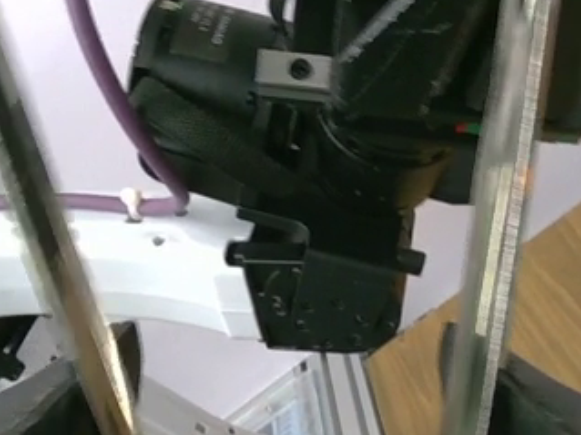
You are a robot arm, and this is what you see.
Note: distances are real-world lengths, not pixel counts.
Between point (90, 102) and point (153, 303), the distance is 378 millimeters.
Between point (232, 399) and point (40, 390), the distance is 733 millimeters.
Between point (40, 11) and point (303, 242), the distance is 440 millimeters.
